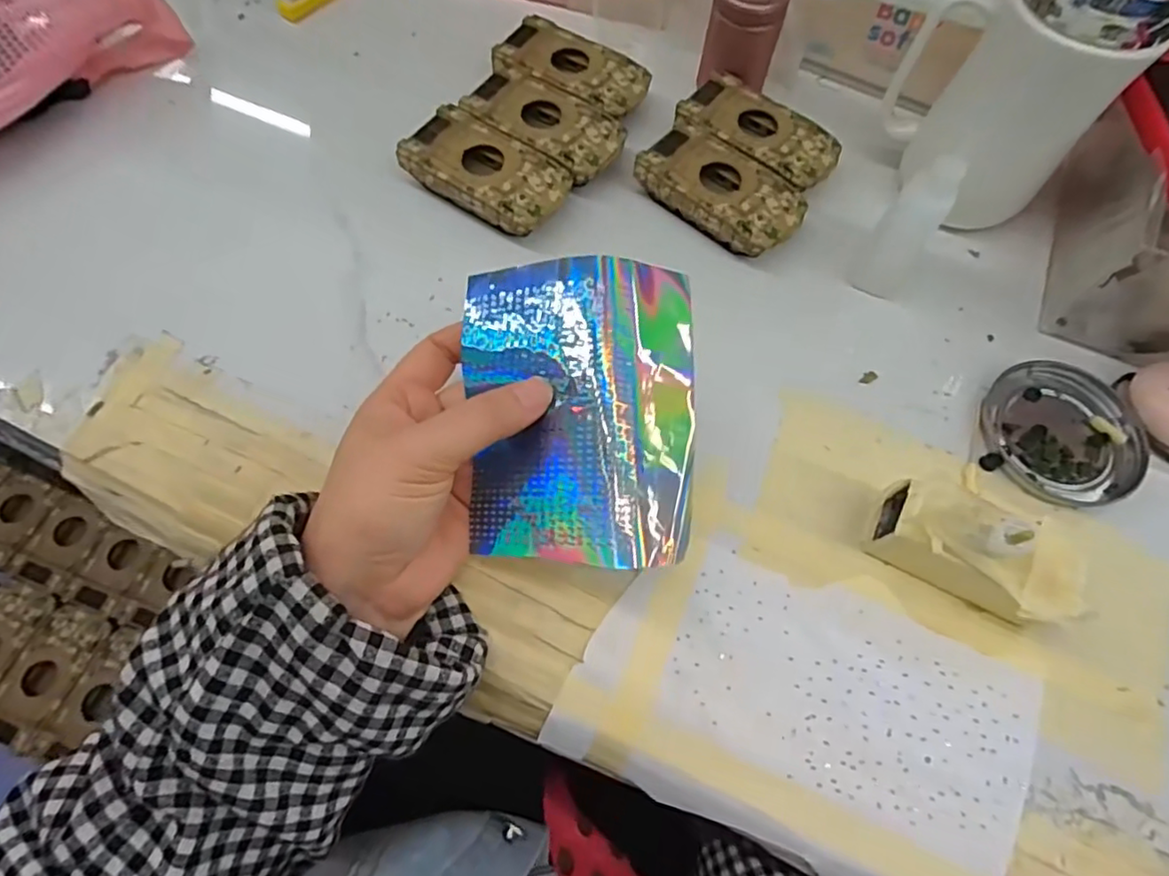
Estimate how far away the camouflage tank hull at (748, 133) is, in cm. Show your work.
Opposite edges: (690, 95), (831, 171)
Physical size ≈ 10.0 cm
Size in pixels = sqrt((831 - 690)^2 + (171 - 95)^2) = 160 px
Focal length ≈ 620 px
Depth = focal length * physical size / size in pixels = 620 * 10.0 / 160 = 38.8 cm
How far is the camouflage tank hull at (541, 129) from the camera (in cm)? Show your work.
Opposite edges: (488, 77), (612, 162)
Physical size ≈ 9.2 cm
Size in pixels = sqrt((612 - 488)^2 + (162 - 77)^2) = 150 px
Depth = focal length * physical size / size in pixels = 620 * 9.2 / 150 = 38.0 cm
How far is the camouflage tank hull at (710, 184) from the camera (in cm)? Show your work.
Opposite edges: (653, 145), (790, 236)
Physical size ≈ 9.7 cm
Size in pixels = sqrt((790 - 653)^2 + (236 - 145)^2) = 164 px
Depth = focal length * physical size / size in pixels = 620 * 9.7 / 164 = 36.7 cm
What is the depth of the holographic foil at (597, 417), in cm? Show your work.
Opposite edges: (577, 256), (577, 563)
Physical size ≈ 12.7 cm
Size in pixels = 563 - 256 = 307 px
Depth = focal length * physical size / size in pixels = 620 * 12.7 / 307 = 25.6 cm
